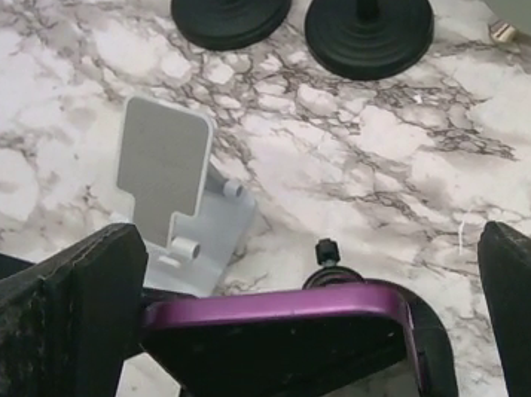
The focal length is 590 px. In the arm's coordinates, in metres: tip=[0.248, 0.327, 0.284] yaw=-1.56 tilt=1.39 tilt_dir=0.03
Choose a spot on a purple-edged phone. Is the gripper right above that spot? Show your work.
Purple-edged phone: at (307, 373)
Where the gripper would land: (370, 395)
Offset right in the image: about -0.006 m
Offset up in the image: about -0.026 m, after correcting for the viewing angle (in raw pixels, the point is above the landing spot)
Image right, in the arm's axes = (cos(yaw), sin(yaw)) = (cos(-1.56), sin(-1.56)) = (0.011, -1.000)
Image up, in the arm's axes = (-sin(yaw), cos(yaw)) = (1.000, 0.011)
Move = offset right * image right + offset up * image up = -0.006 * (0.011, -1.000) + (-0.026) * (1.000, 0.011) = (-0.026, 0.006) m
Goal = tip + move = (0.248, 0.327) + (-0.026, 0.006) = (0.222, 0.333) m
Length of the move = sqrt((-0.026)^2 + 0.006^2) = 0.027 m
Lined up (within 0.02 m)? 0.027 >= 0.02, so no
